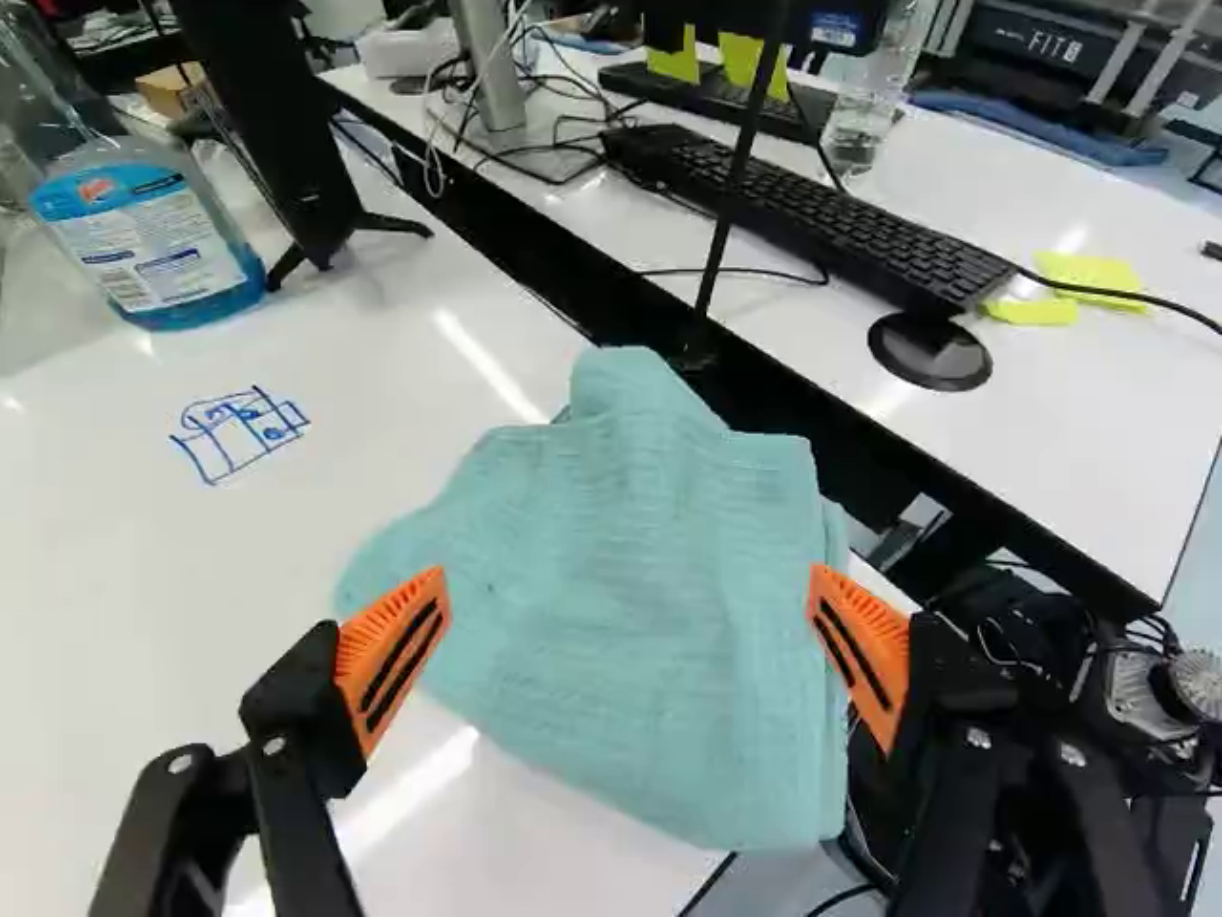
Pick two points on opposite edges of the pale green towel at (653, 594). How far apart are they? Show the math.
True span: about 23.6 cm
Opposite edges: (451, 478), (843, 704)
Apparent span = sqrt((843 - 451)^2 + (704 - 478)^2) = 452 px
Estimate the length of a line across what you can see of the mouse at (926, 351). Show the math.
True span: about 9.2 cm
Opposite edges: (868, 340), (991, 365)
Apparent span = sqrt((991 - 868)^2 + (365 - 340)^2) = 126 px
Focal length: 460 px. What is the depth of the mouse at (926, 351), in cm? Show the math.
Distance from the camera = focal length * true span / apparent span = 460 * 9.2 / 126 = 33.6 cm
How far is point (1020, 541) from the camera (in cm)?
27.6
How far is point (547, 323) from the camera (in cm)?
37.7
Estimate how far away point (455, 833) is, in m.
0.182
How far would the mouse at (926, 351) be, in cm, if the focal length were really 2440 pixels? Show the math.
Distance from the camera = focal length * true span / apparent span = 2440 * 9.2 / 126 = 178.2 cm
